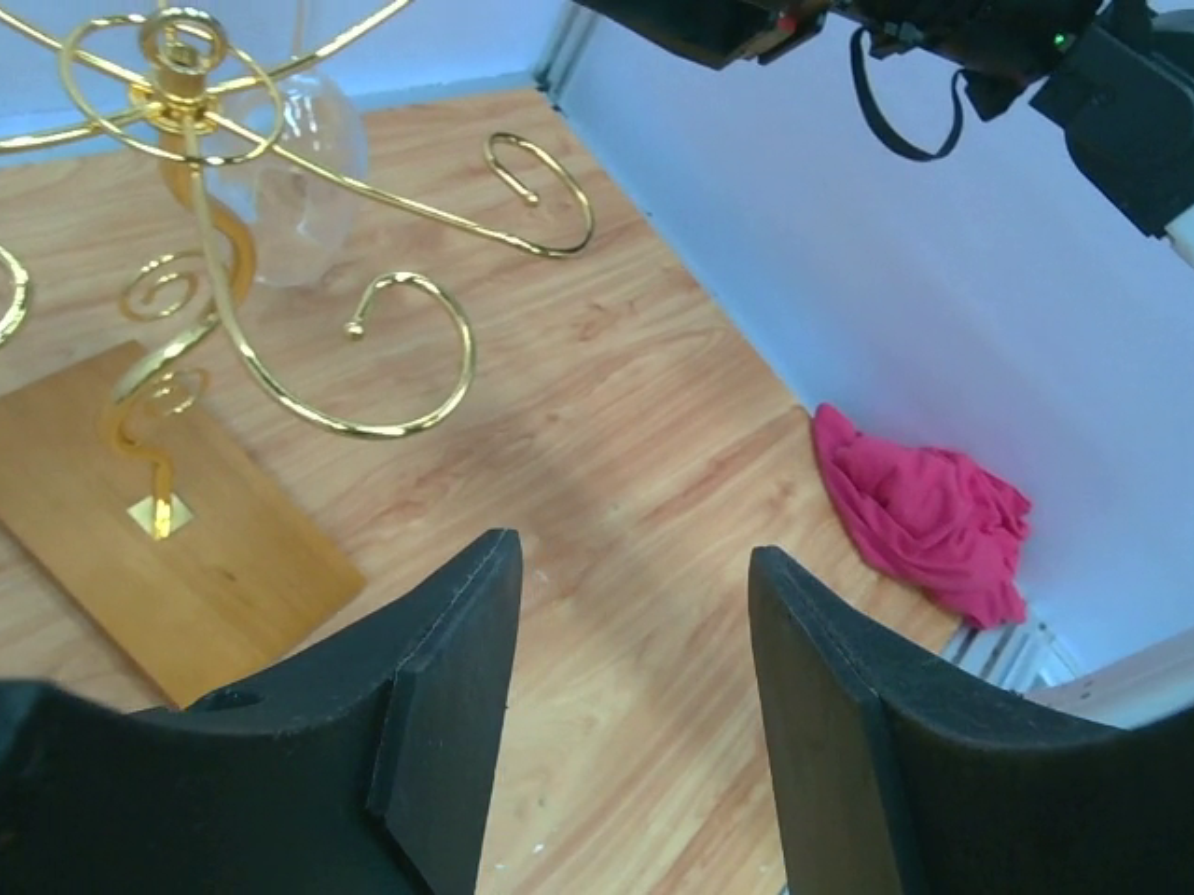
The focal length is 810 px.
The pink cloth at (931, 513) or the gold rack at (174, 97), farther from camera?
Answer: The pink cloth.
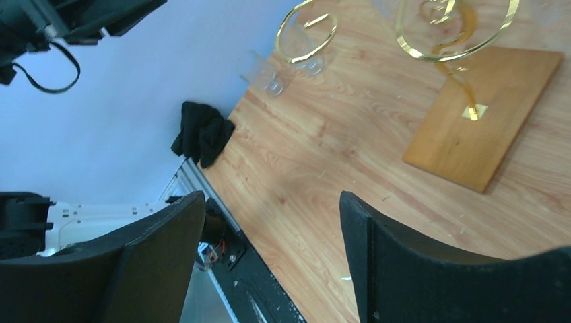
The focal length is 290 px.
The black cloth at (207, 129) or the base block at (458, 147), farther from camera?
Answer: The black cloth.
